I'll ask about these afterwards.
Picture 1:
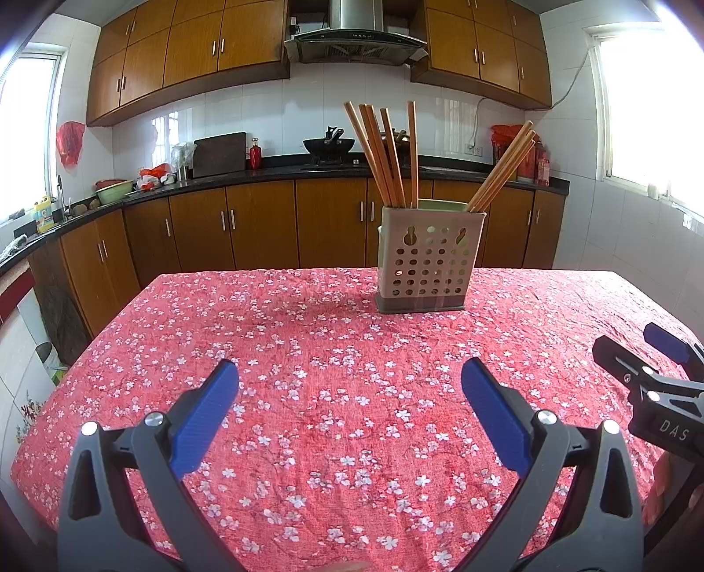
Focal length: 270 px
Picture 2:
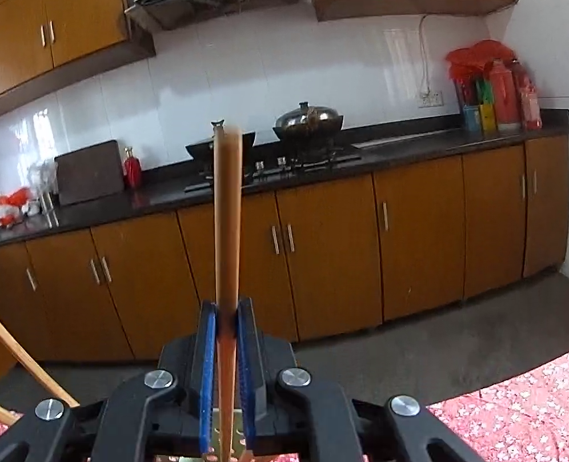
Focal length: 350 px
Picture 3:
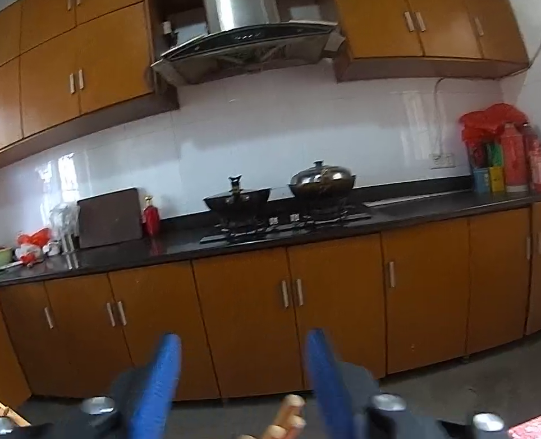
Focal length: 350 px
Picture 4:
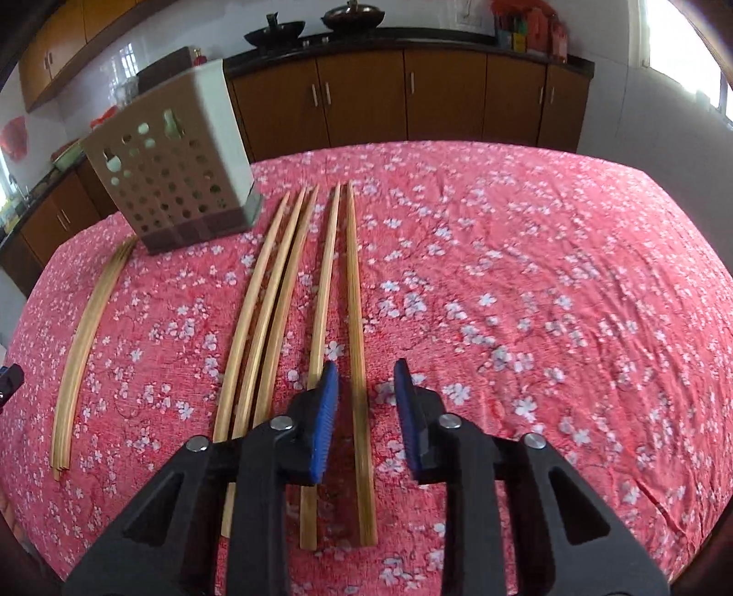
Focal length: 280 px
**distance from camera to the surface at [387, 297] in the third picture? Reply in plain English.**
About 133.7cm from the camera.

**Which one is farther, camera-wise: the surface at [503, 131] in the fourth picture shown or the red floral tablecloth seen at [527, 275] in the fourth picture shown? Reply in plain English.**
The surface at [503, 131] in the fourth picture shown is the farther one.

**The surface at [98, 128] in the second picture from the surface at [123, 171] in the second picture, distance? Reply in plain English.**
Best guess: 29.8cm.

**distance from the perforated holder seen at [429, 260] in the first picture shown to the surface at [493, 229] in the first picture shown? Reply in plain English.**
149.6cm or so.

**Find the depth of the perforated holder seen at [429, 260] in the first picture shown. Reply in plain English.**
I'd estimate 32.8cm.

